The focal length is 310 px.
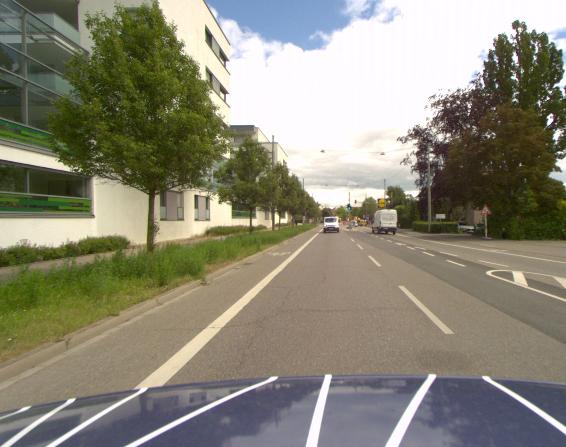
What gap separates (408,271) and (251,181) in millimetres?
13054

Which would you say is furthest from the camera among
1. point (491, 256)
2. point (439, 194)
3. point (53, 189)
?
point (439, 194)

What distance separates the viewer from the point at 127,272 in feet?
26.6

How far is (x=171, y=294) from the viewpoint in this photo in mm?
7338

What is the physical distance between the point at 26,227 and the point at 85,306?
9.91m

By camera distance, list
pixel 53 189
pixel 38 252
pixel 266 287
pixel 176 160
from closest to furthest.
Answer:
1. pixel 266 287
2. pixel 176 160
3. pixel 38 252
4. pixel 53 189

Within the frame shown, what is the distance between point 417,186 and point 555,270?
34.2 m

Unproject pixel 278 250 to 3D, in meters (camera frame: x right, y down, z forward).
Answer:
(-0.11, 1.54, 18.02)

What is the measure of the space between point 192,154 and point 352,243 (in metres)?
16.9

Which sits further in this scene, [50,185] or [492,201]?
[492,201]

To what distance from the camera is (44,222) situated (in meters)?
14.8

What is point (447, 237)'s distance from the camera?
3100 cm

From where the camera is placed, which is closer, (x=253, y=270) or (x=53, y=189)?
(x=253, y=270)

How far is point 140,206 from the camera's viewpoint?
21.1 meters

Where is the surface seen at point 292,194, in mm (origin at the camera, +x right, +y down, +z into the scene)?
(1216, -2904, 31100)

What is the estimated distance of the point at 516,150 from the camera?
810 inches

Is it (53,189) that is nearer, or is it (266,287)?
(266,287)

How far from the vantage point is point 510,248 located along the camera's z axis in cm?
1903

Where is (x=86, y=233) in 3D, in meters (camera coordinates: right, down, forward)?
(-9.47, 0.47, 16.98)

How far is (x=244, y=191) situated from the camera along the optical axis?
62.1ft

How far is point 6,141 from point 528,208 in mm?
32197

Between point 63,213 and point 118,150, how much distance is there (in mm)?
11433

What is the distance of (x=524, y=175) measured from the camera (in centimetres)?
2384
